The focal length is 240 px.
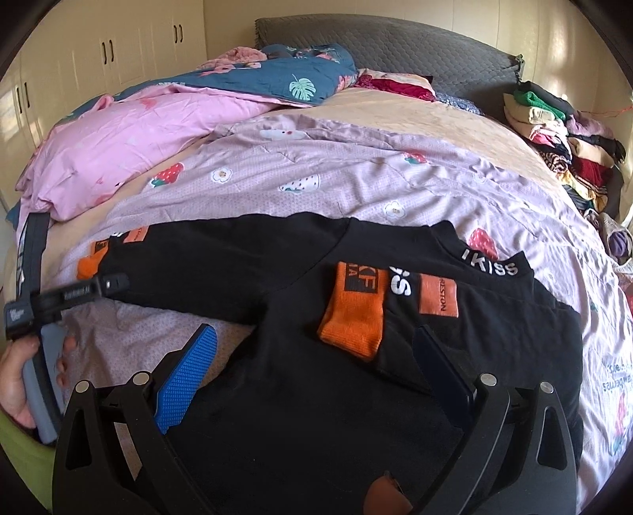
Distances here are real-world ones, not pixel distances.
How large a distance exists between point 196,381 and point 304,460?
0.103 metres

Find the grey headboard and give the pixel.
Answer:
(395,44)

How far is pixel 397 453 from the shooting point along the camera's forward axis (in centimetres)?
12.7

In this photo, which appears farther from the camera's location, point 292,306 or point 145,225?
point 145,225

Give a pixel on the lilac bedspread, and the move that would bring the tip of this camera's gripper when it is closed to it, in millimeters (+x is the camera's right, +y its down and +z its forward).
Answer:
[316,181], offset (2, -157, 230)

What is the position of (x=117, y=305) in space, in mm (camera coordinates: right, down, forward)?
(-232, 53, 213)

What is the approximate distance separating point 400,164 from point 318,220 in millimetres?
242

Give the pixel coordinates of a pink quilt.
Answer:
[119,134]

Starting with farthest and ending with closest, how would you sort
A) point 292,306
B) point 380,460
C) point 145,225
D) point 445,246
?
point 145,225 > point 445,246 > point 292,306 > point 380,460

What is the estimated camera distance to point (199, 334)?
3.86 inches

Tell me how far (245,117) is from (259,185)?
48.8cm

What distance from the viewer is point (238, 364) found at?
16.9cm

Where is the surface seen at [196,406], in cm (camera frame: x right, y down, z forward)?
(-8.7, 10.8, 14.0)

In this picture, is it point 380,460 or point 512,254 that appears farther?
point 512,254

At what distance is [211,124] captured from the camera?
0.578m

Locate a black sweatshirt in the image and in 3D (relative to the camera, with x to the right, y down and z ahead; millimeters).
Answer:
[300,395], at (-11, 101, 161)

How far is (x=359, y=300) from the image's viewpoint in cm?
21.3

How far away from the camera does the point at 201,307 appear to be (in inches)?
8.25

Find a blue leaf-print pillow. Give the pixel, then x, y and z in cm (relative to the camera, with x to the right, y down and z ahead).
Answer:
[285, 75], at (-10.4, -65.4, 67.7)

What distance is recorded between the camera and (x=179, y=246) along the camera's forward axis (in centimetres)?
26.2

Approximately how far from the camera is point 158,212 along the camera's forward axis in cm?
32.0

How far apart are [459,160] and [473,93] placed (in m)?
1.450
